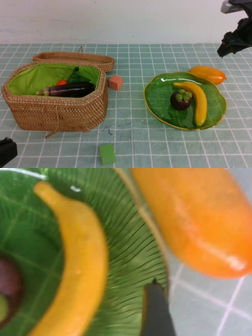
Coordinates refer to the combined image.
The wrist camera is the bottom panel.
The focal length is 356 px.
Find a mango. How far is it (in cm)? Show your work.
Location: (197, 209)
Edge pixels: (160, 231), (241, 190)
Apparent size = √((241 - 160)² + (231 - 190)²) = 91 px
True size ≈ 6.6 cm
Depth = focal length · true size / apparent size = 356 · 6.6 / 91 = 25.8 cm
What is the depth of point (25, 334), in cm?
29.3
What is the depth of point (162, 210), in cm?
26.5
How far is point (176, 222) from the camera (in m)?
0.260
